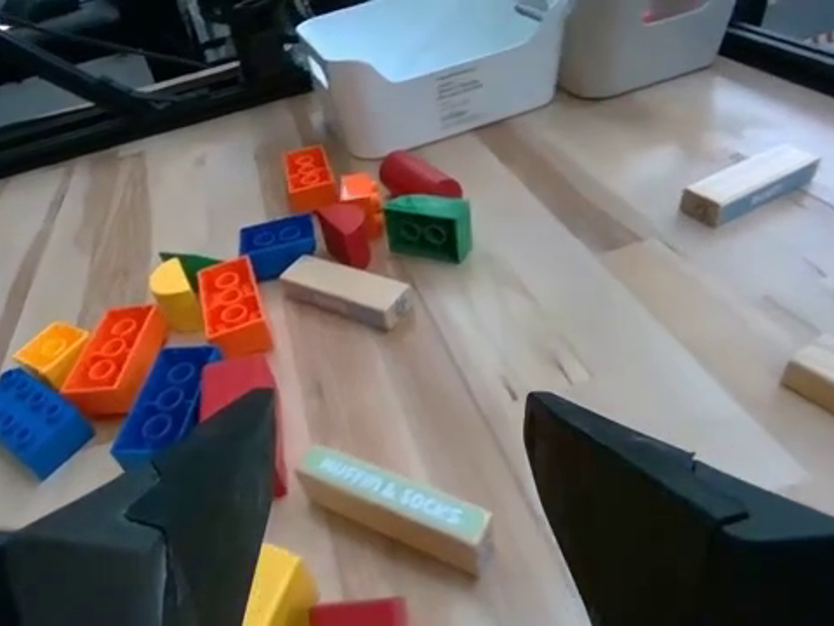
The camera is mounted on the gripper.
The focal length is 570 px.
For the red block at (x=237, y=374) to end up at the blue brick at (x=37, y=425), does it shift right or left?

Left

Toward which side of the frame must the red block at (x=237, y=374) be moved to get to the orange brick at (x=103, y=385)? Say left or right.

Left

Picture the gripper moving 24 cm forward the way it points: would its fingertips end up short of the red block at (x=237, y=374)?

No

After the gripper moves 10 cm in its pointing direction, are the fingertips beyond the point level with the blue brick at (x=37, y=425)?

No

